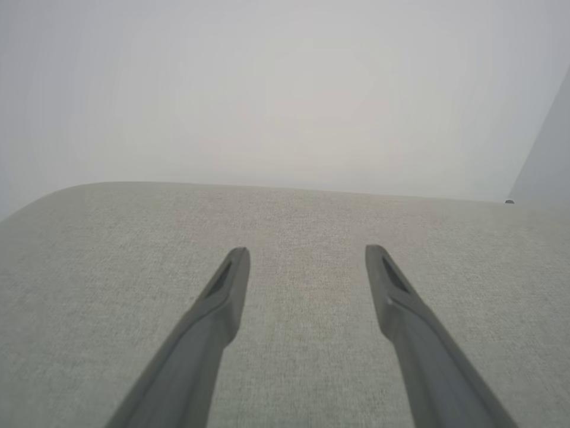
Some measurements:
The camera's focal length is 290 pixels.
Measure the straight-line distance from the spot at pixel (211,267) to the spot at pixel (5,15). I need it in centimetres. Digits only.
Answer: 61.1
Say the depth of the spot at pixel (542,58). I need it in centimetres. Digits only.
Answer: 50.9
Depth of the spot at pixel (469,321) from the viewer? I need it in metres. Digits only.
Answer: 0.229
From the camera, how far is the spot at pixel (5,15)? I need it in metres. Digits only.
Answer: 0.499
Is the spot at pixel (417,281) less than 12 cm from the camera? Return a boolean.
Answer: false
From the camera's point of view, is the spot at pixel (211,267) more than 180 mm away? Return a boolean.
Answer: true
